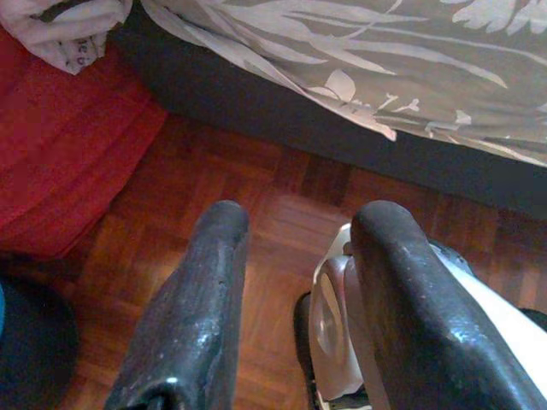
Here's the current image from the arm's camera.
Input: If you stretched a string from the surface at (168, 214) straight to the surface at (302, 161), how long would it be? A rough figure will do. Reply in plain English.
Output: Somewhere around 24 cm.
Input: Depth of the surface at (351, 49) from the viewer? A rough figure will do. Reply in plain English.
Output: Its depth is about 29 cm.
Input: Work out how far the surface at (190, 42) is from the camera's viewpoint. A rough figure will do. Reply in plain English.
Output: That's 36 cm.
Input: Along the optical axis, what's the offset from the surface at (361, 291) to the surface at (168, 214)? A rough figure will do. Reply in plain English.
Output: I'd say 48 cm.
Input: Of the surface at (302, 161) and the surface at (9, 378), which lies nearer to the camera? Reply in plain English.
Output: the surface at (9, 378)
Input: The surface at (472, 149) is how far from the camera? A rough figure will do. Reply in plain English.
Output: About 37 cm from the camera.
Input: distance the surface at (472, 149) and the surface at (361, 291)
A rough figure will do. Reply in plain English.
Output: ~34 cm
